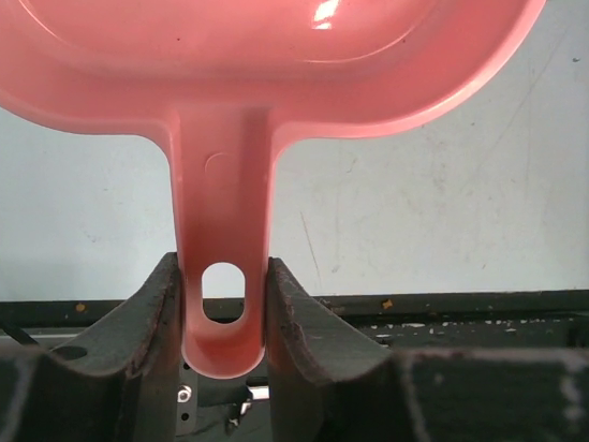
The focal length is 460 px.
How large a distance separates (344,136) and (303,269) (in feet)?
0.98

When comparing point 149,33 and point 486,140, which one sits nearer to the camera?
point 149,33

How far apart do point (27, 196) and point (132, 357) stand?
0.30 meters

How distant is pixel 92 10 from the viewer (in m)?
0.11

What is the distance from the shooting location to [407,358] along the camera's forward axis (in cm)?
3.9

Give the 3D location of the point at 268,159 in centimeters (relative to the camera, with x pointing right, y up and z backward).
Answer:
(-0.7, 1.5, -11.5)

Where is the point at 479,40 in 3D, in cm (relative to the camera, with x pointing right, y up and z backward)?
(4.2, 4.2, -11.2)

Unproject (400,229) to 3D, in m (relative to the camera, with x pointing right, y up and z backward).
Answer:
(0.097, -0.007, -0.447)

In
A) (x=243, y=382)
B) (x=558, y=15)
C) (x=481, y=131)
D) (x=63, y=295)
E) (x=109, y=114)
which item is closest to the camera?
(x=109, y=114)

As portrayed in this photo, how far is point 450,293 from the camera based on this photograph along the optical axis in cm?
47.6

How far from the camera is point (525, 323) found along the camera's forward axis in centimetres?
51.1

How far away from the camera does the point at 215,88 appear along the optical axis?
11.8cm

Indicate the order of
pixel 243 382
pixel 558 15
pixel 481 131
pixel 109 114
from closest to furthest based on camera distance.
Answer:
pixel 109 114 < pixel 243 382 < pixel 481 131 < pixel 558 15

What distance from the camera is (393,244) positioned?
1.458 feet

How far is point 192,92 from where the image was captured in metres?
0.12

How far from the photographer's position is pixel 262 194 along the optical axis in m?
0.12

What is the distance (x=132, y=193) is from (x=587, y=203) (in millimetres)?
490

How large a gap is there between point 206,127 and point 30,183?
0.26 meters

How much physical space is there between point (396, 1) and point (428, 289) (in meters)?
0.38

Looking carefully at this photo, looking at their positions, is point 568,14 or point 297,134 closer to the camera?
point 297,134

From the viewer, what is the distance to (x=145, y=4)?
0.12m

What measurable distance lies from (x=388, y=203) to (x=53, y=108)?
0.37m

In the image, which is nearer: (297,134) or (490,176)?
(297,134)
